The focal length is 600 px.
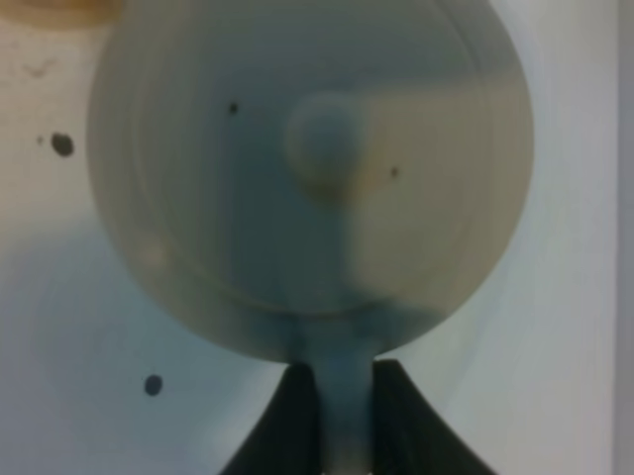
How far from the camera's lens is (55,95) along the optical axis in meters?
0.168

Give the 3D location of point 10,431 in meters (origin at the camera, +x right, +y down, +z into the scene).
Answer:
(-0.089, 0.056, 0.176)

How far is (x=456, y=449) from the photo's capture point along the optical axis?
84 millimetres

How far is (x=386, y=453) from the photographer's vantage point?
9.4 centimetres

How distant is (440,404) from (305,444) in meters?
0.223

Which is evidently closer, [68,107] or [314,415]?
[314,415]

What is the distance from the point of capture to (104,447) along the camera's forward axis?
19.3 cm

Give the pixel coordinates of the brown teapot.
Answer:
[312, 168]

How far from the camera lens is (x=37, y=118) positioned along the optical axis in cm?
16.7

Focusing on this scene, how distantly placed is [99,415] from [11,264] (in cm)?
5.5

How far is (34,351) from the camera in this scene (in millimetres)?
176

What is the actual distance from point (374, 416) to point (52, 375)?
11.8 cm

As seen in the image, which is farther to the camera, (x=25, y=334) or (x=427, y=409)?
(x=25, y=334)

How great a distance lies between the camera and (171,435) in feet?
0.673

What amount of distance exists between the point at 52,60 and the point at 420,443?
142 millimetres

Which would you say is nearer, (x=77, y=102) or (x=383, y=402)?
(x=383, y=402)

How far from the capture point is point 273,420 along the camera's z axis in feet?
0.307

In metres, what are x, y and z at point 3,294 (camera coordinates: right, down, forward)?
(-0.088, 0.016, 0.169)
